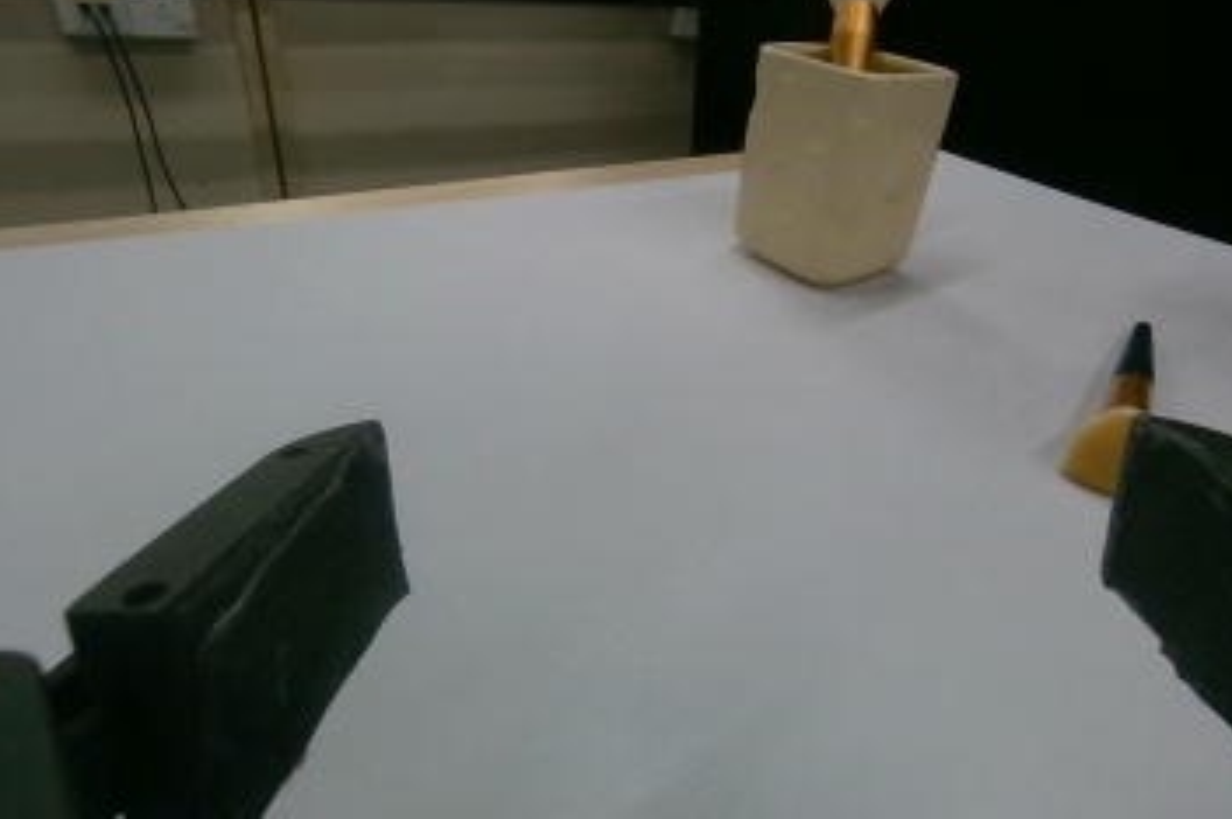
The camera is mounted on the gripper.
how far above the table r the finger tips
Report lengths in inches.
3.7
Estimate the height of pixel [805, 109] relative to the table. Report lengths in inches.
3.4
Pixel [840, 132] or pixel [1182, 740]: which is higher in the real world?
pixel [840, 132]
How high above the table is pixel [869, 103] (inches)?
3.8
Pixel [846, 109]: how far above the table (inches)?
3.6
